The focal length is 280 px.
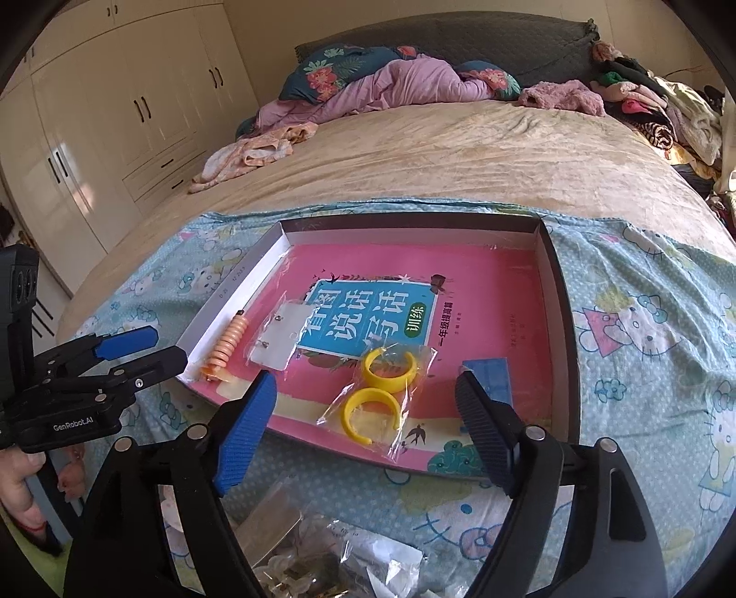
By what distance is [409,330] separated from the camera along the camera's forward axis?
0.21 metres

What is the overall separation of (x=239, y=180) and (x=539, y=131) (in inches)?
34.87

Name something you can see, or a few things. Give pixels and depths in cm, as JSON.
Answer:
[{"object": "pink book", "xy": [483, 285], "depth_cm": 23.0}, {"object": "small blue box", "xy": [490, 373], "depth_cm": 14.9}]

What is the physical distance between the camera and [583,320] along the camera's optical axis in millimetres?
180

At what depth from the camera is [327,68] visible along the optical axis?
3.120 ft

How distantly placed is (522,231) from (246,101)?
2936 millimetres

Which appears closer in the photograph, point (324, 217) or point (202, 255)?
point (324, 217)

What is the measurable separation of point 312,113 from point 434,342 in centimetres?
135.9

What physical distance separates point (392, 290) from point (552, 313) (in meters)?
0.14

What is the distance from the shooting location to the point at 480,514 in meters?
0.12

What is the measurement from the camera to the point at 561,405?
128 millimetres

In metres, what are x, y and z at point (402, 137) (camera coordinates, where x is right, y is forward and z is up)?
(0.098, 0.652, 0.436)

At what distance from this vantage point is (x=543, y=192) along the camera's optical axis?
328mm

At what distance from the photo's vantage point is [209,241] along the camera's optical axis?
0.44m

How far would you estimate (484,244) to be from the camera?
261mm

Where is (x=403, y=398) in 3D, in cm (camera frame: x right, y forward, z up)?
(2.4, 17.3, -6.2)

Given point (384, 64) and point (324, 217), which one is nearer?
point (324, 217)

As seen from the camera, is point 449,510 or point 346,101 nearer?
point 449,510
